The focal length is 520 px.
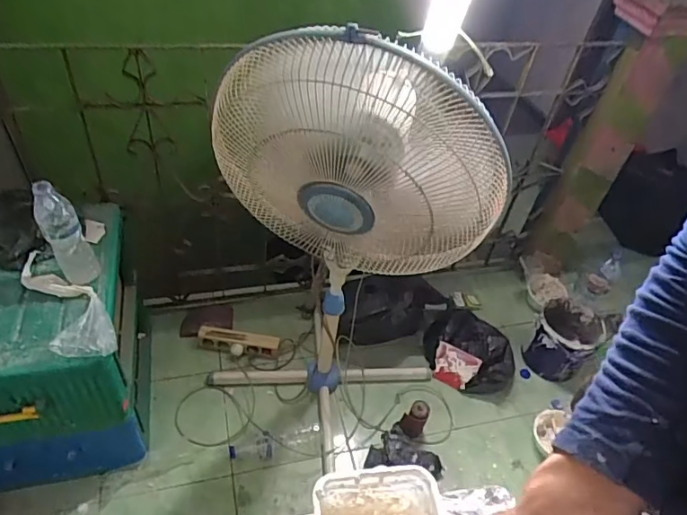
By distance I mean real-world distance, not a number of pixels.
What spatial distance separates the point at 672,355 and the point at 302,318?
1287 millimetres

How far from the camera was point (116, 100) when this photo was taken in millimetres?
1036

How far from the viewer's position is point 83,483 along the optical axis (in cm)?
117.9

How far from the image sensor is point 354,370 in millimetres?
1470

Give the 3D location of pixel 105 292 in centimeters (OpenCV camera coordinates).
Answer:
(-46.9, 6.8, 102.0)

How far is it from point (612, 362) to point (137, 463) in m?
1.150

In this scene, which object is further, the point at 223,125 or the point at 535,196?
the point at 535,196

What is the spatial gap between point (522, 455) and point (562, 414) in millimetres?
176

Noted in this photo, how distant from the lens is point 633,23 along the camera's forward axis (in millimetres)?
1580

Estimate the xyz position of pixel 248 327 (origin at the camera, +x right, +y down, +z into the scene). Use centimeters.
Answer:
(-28.5, 21.1, 154.9)

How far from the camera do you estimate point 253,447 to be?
49.66 inches

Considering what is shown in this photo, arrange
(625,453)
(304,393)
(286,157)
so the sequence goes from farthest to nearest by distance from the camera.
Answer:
1. (304,393)
2. (286,157)
3. (625,453)

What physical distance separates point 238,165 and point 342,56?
8.65 inches

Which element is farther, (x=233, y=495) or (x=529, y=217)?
(x=529, y=217)

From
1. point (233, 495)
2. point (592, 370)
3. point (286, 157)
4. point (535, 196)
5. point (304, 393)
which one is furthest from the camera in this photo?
point (535, 196)

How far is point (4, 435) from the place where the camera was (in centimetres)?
98.7

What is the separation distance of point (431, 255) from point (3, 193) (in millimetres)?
928

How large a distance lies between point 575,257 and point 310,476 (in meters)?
1.245

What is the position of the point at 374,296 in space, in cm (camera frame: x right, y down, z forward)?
(8.6, 11.0, 145.4)

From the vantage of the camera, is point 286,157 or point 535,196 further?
point 535,196

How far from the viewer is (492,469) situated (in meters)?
1.354

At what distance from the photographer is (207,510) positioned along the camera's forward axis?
3.932ft

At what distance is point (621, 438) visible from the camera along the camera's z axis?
343mm
